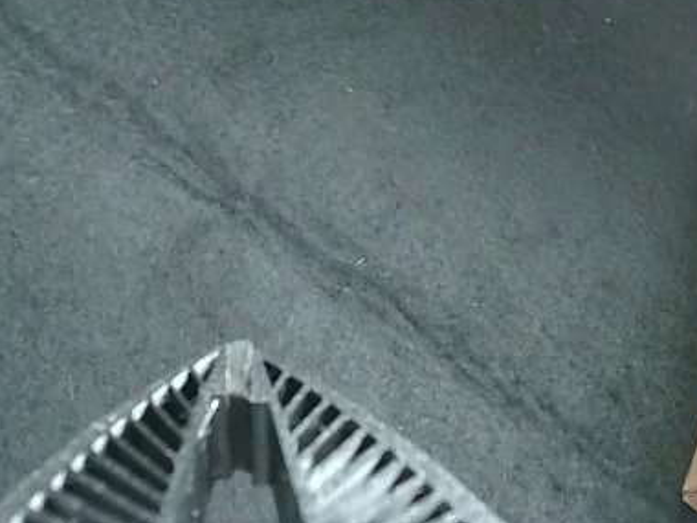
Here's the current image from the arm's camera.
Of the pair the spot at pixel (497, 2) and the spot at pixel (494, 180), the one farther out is the spot at pixel (497, 2).
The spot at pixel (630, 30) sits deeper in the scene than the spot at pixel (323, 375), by 4.6 in.
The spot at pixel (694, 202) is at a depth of 11.0 in.
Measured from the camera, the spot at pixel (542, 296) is 9.2 in away.
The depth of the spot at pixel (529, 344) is 8.8 in.
